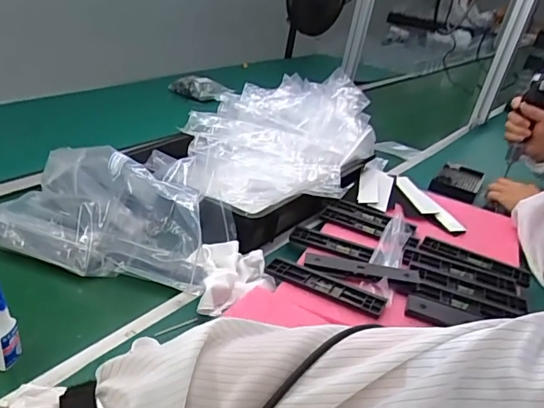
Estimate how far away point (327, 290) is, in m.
0.629
